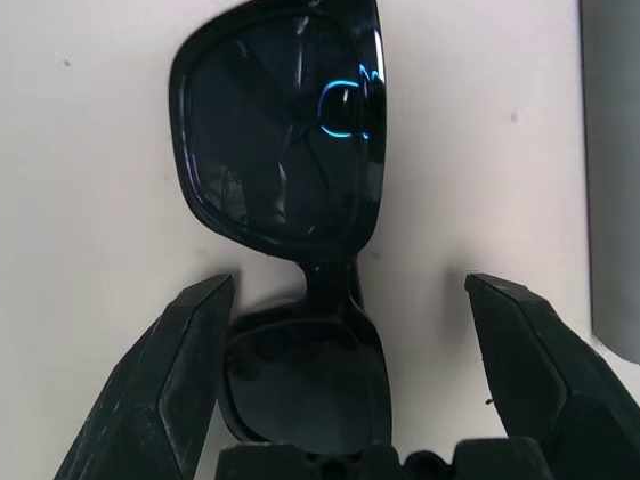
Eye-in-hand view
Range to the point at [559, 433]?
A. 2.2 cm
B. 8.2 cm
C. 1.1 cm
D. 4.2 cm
B

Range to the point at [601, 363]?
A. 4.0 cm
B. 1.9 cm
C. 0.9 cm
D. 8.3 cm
D

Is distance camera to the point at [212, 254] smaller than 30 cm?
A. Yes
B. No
A

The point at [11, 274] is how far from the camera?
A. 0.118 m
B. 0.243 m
A

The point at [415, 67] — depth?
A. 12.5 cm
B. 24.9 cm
A

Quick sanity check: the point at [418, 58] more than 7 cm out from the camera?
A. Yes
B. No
A

